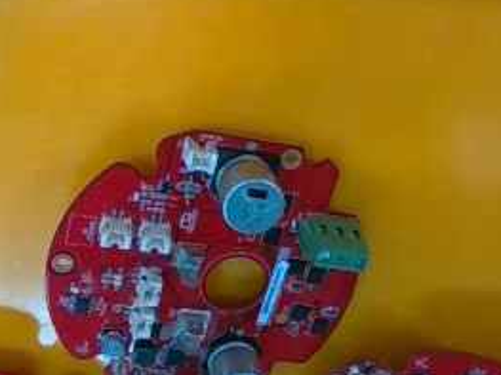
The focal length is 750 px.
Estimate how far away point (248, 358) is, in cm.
21.9
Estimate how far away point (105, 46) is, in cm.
19.5
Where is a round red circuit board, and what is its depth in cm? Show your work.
Pixel: (94, 297)
Edge pixels: (48, 294), (300, 245)
Size in pixels = √((300 − 48)² + (294 − 245)²) = 257 px
Physical size ≈ 7.3 cm
Distance = focal length × physical size / size in pixels = 750 × 7.3 / 257 = 21.3 cm
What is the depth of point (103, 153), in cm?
20.7
